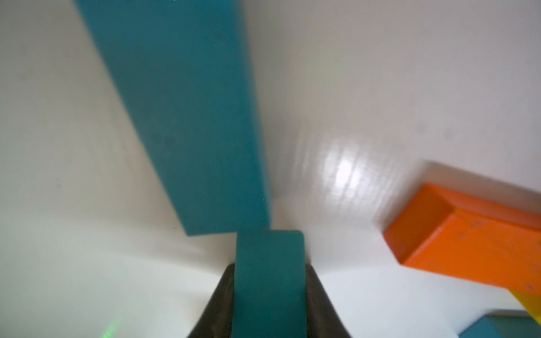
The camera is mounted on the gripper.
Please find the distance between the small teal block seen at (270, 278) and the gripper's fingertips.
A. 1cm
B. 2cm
B. 2cm
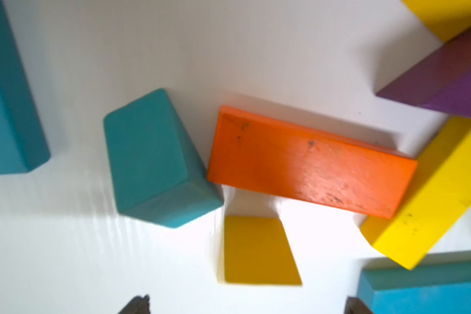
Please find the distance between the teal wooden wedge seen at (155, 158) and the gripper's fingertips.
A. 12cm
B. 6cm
B. 6cm
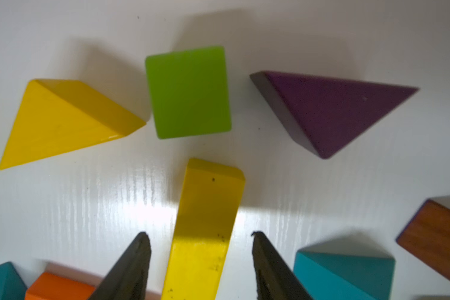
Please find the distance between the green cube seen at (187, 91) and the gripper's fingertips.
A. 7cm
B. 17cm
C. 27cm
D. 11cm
A. 7cm
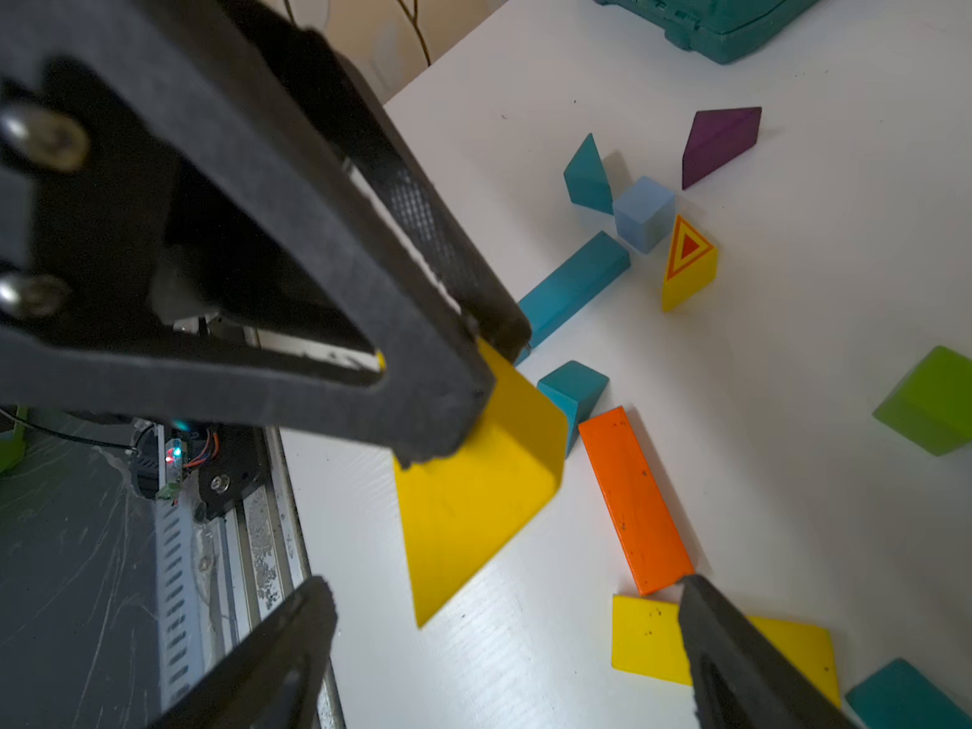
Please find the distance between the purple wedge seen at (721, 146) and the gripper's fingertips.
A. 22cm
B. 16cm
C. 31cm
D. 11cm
C. 31cm
